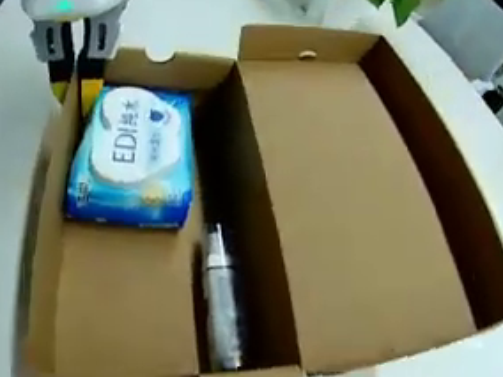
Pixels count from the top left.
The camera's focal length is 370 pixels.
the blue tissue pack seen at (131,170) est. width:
10 centimetres
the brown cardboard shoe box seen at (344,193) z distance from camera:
26 centimetres
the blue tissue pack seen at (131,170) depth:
28 centimetres
